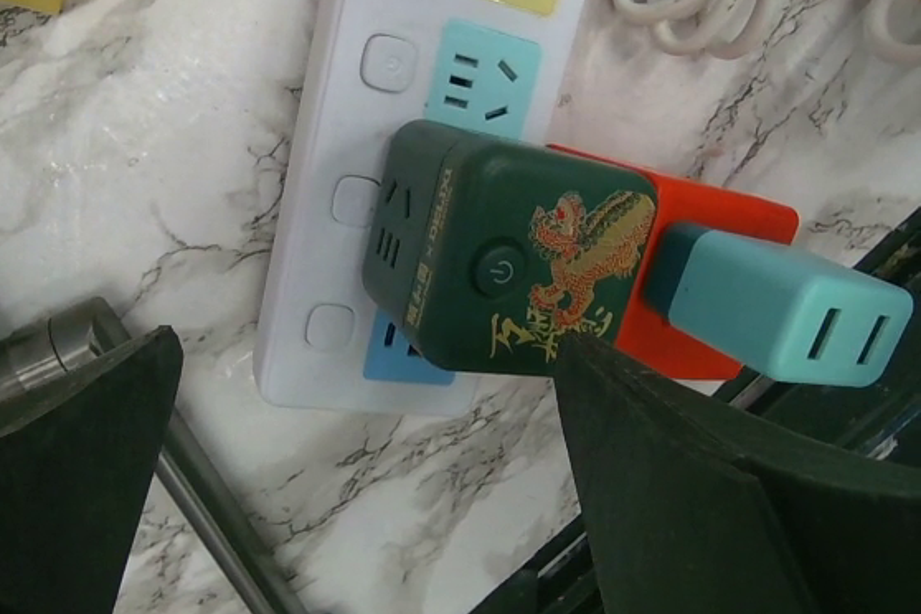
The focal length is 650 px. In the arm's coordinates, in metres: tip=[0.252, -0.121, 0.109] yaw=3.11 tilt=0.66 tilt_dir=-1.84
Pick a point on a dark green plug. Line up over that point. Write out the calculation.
Dark green plug: pixel (517, 259)
Where the gripper would land: (344, 283)
Gap right in the picture ≈ 0.034 m
Gap up in the picture ≈ 0.020 m
Picture right, in the arm's axes = (cos(yaw), sin(yaw)) = (cos(3.11), sin(3.11)) = (-1.000, 0.032)
Picture up, in the arm's axes = (-sin(yaw), cos(yaw)) = (-0.032, -1.000)
Move = gap right × picture right + gap up × picture up = 0.034 × (-1.000, 0.032) + 0.020 × (-0.032, -1.000) = (-0.035, -0.019) m
New position = tip + move = (0.252, -0.121) + (-0.035, -0.019) = (0.217, -0.140) m
Distance to move = √((-0.035)² + (-0.019)²) = 0.040 m
Lined up already (within 0.02 m)? 0.040 ≥ 0.02, so no
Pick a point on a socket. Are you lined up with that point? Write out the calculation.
Socket: pixel (360, 109)
Where the gripper would land: (344, 283)
Gap right in the picture ≈ 0.005 m
Gap up in the picture ≈ 0.054 m
Picture right, in the arm's axes = (cos(yaw), sin(yaw)) = (cos(3.11), sin(3.11)) = (-1.000, 0.032)
Picture up, in the arm's axes = (-sin(yaw), cos(yaw)) = (-0.032, -1.000)
Move = gap right × picture right + gap up × picture up = 0.005 × (-1.000, 0.032) + 0.054 × (-0.032, -1.000) = (-0.007, -0.054) m
New position = tip + move = (0.252, -0.121) + (-0.007, -0.054) = (0.245, -0.175) m
Distance to move = √((-0.007)² + (-0.054)²) = 0.054 m
Lined up (within 0.02 m)? 0.054 ≥ 0.02, so no
